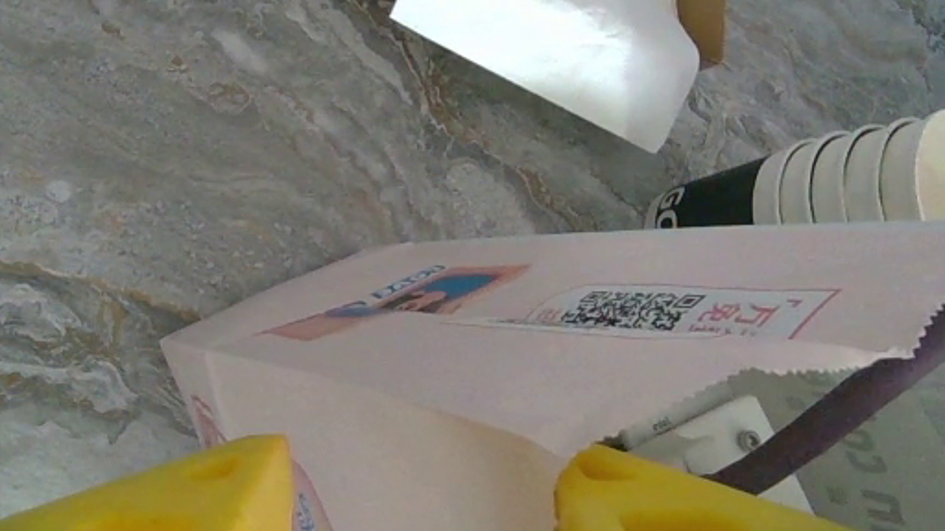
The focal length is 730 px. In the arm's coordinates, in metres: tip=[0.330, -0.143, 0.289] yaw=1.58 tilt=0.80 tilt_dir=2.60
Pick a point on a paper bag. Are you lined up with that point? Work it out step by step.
Paper bag: at (434, 377)
Going straight down, the gripper lands at: (124, 389)
Gap right in the picture ~ 0.021 m
Gap up in the picture ~ 0.011 m
Picture right, in the arm's axes = (cos(yaw), sin(yaw)) = (cos(1.58), sin(1.58)) = (-0.009, 1.000)
Picture up, in the arm's axes = (-sin(yaw), cos(yaw)) = (-1.000, -0.009)
Move = gap right * picture right + gap up * picture up = 0.021 * (-0.009, 1.000) + 0.011 * (-1.000, -0.009) = (-0.011, 0.021) m
Goal = tip + move = (0.330, -0.143) + (-0.011, 0.021) = (0.319, -0.122) m
Length of the move = sqrt((-0.011)**2 + 0.021**2) = 0.024 m
Lined up (within 0.02 m)? 0.024 >= 0.02, so no
